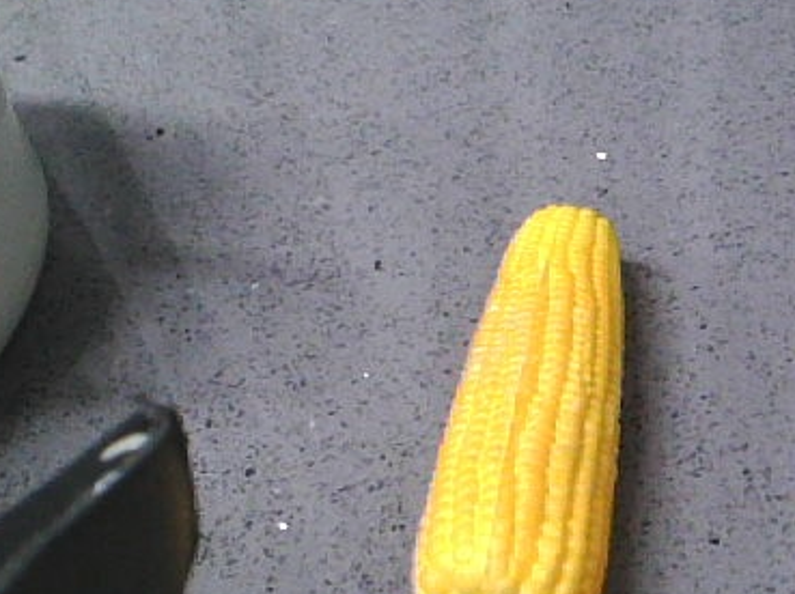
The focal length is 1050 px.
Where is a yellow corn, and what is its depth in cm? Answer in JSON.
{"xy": [518, 504], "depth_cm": 27.3}
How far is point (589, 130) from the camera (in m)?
0.47
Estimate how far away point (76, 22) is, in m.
0.57
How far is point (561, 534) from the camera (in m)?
0.27
